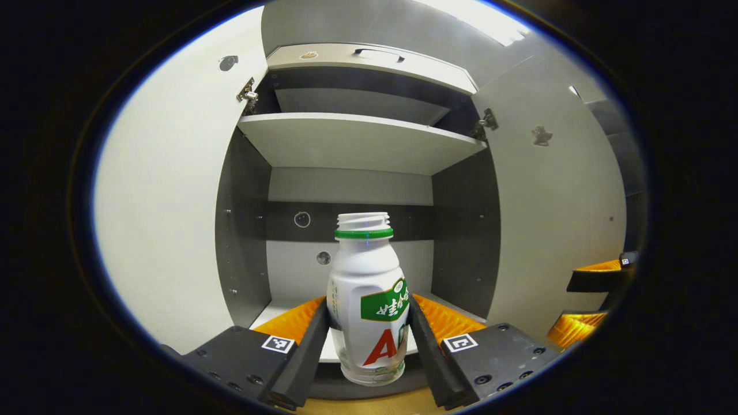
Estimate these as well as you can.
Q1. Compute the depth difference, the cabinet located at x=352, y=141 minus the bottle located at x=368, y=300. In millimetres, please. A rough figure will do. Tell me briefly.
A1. Around 252 millimetres deeper.

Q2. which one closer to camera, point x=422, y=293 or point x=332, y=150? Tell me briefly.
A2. I'd say point x=332, y=150.

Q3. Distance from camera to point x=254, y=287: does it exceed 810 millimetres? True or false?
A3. false

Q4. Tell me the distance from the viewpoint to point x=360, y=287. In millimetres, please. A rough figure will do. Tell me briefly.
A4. I'd say 102 millimetres.

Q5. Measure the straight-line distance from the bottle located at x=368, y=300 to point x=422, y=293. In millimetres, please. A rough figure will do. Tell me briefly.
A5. Looks like 529 millimetres.

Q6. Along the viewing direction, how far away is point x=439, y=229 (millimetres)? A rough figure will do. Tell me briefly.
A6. 528 millimetres, roughly.

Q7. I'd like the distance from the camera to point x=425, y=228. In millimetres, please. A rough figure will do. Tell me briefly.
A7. Point x=425, y=228 sits about 552 millimetres away.

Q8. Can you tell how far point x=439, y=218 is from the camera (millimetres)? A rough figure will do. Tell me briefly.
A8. That's 526 millimetres.

